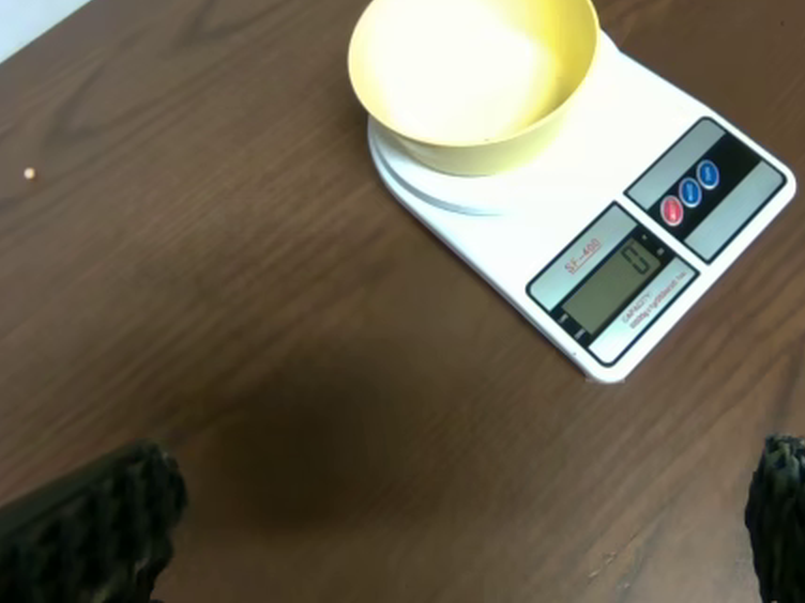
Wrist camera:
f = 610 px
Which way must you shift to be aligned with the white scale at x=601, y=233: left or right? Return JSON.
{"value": "right"}
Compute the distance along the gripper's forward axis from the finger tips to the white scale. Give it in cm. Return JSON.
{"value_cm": 20.8}
